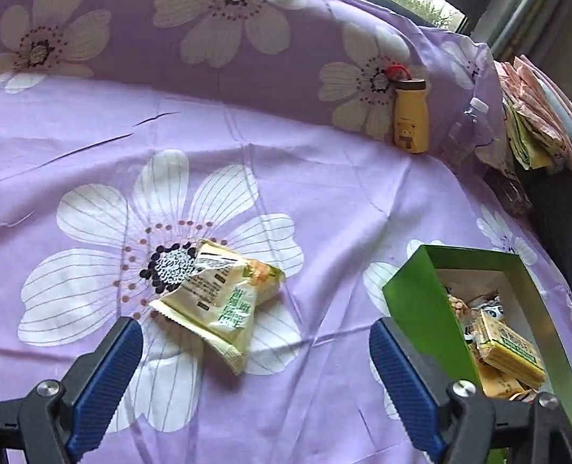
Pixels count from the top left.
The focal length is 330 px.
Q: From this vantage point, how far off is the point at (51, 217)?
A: Approx. 0.230m.
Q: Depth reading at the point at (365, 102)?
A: Approx. 0.564m.
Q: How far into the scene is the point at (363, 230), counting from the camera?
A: Approx. 0.361m.
